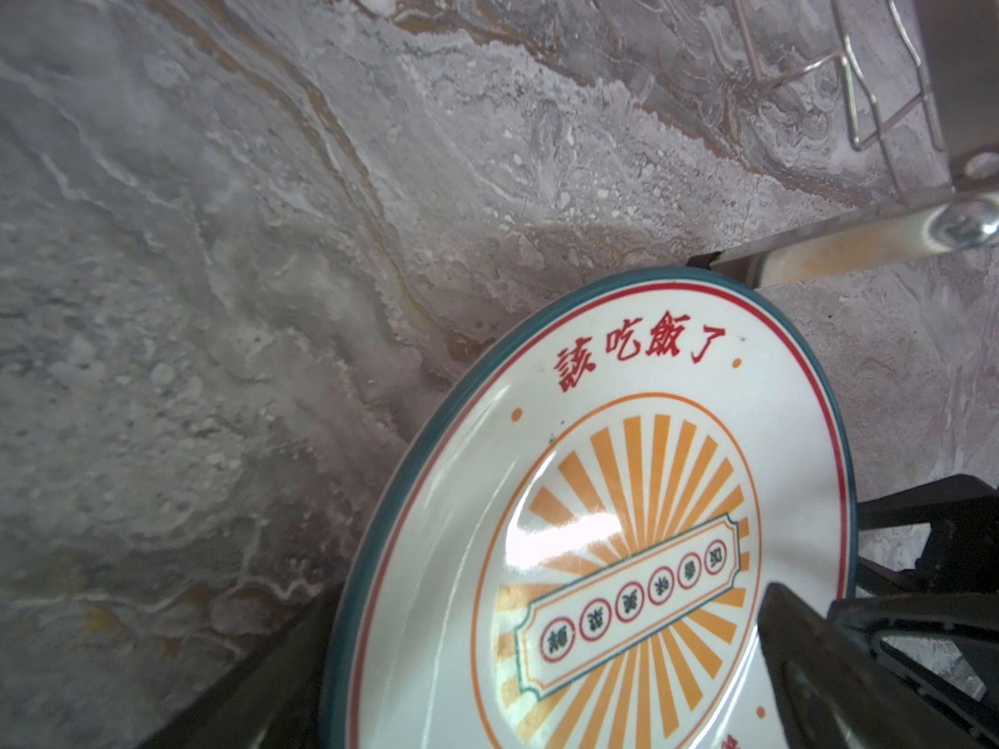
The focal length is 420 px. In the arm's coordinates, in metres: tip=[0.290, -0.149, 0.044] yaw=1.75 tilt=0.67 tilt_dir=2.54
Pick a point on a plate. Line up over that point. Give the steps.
Plate: pixel (624, 477)
Going straight down, the gripper lands at: (505, 563)
Offset right in the picture ≈ 0.042 m
Offset up in the picture ≈ 0.017 m
Picture right, in the arm's axes = (cos(yaw), sin(yaw)) = (cos(1.75), sin(1.75)) = (-0.178, 0.984)
Picture up, in the arm's axes = (-sin(yaw), cos(yaw)) = (-0.984, -0.178)
Move = offset right * picture right + offset up * picture up = 0.042 * (-0.178, 0.984) + 0.017 * (-0.984, -0.178) = (-0.024, 0.038) m
New position = tip + move = (0.290, -0.149) + (-0.024, 0.038) = (0.266, -0.111) m
Distance to move = sqrt((-0.024)^2 + 0.038^2) = 0.045 m
Lined up before moving (within 0.02 m)? 0.045 >= 0.02, so no
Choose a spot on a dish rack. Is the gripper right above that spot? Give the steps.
Dish rack: pixel (994, 89)
Going straight down, the gripper lands at: (505, 563)
Offset right in the picture ≈ 0.075 m
Offset up in the picture ≈ 0.103 m
Picture right, in the arm's axes = (cos(yaw), sin(yaw)) = (cos(1.75), sin(1.75)) = (-0.178, 0.984)
Picture up, in the arm's axes = (-sin(yaw), cos(yaw)) = (-0.984, -0.178)
Move = offset right * picture right + offset up * picture up = 0.075 * (-0.178, 0.984) + 0.103 * (-0.984, -0.178) = (-0.115, 0.055) m
New position = tip + move = (0.290, -0.149) + (-0.115, 0.055) = (0.175, -0.094) m
Distance to move = sqrt((-0.115)^2 + 0.055^2) = 0.127 m
Lined up (within 0.02 m)? 0.127 >= 0.02, so no
